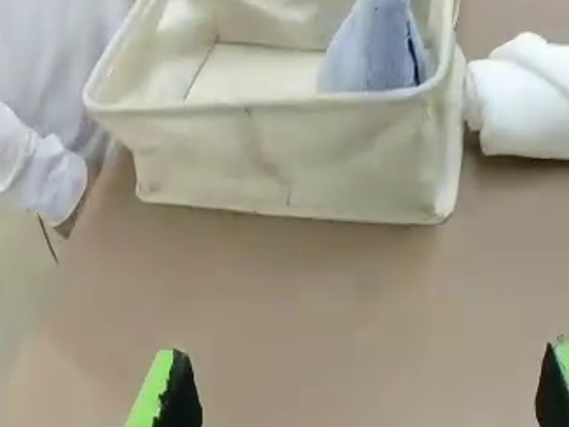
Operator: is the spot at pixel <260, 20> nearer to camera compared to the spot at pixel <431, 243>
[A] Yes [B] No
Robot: [B]
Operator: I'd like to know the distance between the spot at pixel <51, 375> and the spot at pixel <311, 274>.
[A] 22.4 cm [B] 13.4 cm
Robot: [A]
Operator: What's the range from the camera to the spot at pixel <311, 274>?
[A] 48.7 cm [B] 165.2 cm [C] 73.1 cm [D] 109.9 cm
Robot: [A]
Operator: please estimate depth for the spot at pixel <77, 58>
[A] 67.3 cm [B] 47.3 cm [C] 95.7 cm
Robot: [A]
